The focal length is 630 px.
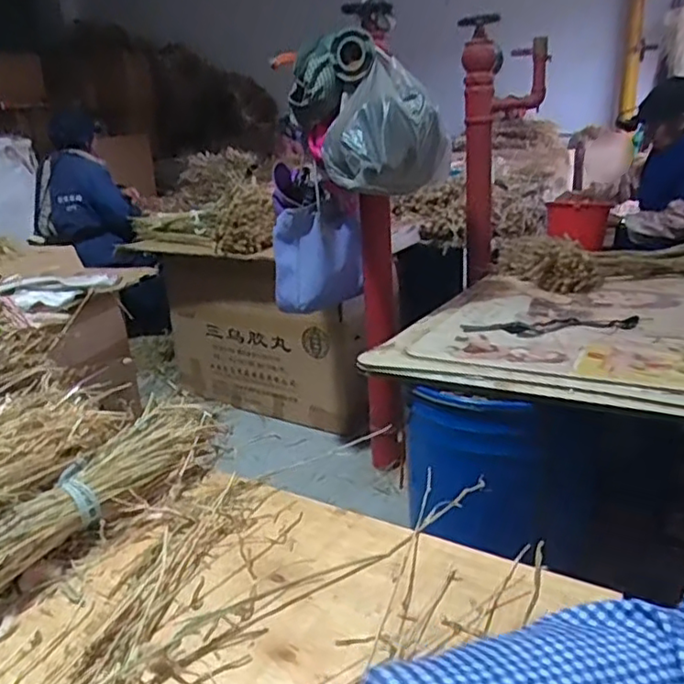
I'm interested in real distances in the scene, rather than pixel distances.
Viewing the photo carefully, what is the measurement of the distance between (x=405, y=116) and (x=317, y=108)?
24.6 centimetres

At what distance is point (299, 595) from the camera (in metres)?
0.549

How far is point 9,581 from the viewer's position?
0.555 meters

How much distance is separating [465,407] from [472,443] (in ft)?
0.204

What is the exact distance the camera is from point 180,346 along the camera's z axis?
95.76 inches

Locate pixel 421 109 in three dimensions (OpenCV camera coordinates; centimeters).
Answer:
(17.2, -50.4, 137.1)

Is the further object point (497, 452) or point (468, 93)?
point (468, 93)

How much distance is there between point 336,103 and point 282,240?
35.1cm

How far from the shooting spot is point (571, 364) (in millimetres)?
1142

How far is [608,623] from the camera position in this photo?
336 millimetres

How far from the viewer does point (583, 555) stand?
1.219 m

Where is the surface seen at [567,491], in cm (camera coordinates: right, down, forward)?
(39.3, 26.2, 110.4)

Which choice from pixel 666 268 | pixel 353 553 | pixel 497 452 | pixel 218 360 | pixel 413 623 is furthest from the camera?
pixel 218 360

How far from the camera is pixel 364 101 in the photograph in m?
1.377

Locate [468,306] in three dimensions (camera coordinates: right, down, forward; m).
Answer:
(0.311, -0.087, 1.562)

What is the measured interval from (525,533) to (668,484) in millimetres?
259

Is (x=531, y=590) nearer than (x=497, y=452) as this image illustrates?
Yes

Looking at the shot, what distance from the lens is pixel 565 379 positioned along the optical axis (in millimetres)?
1079

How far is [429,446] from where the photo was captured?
116.9 centimetres

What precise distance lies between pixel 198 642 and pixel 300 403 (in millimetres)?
1653

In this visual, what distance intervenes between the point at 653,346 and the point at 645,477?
0.887ft

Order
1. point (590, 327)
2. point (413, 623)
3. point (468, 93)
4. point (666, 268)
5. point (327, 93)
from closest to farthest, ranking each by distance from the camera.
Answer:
point (413, 623) → point (590, 327) → point (327, 93) → point (666, 268) → point (468, 93)
